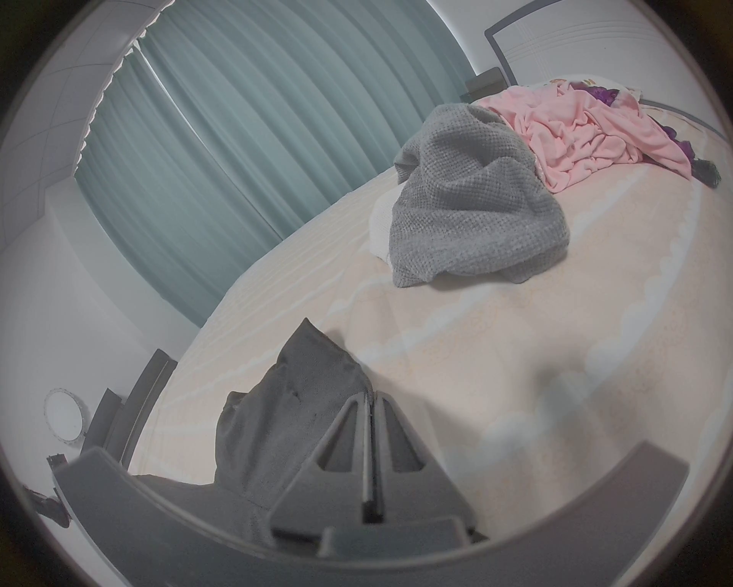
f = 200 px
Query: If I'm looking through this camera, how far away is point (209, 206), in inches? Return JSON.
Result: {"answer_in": 46.9}
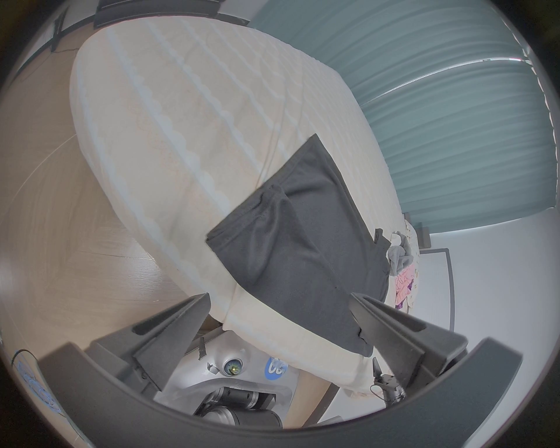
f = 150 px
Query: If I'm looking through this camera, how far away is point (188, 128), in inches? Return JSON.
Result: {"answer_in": 5.6}
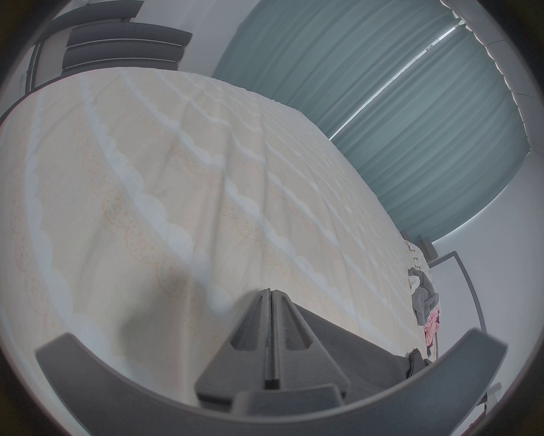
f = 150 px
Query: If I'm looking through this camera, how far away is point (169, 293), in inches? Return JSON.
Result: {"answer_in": 2.7}
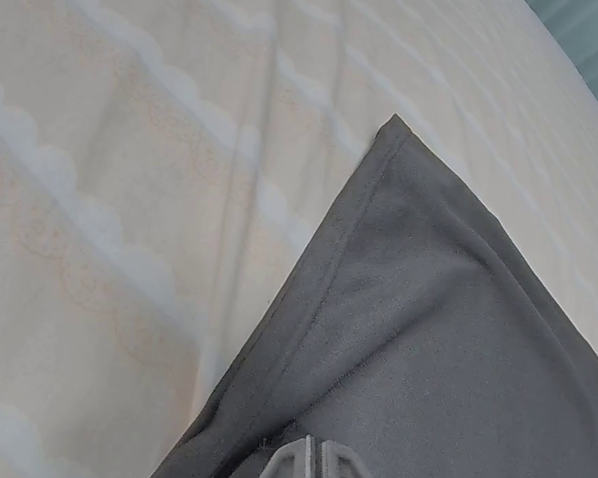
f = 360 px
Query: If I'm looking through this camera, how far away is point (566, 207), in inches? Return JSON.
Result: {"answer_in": 14.8}
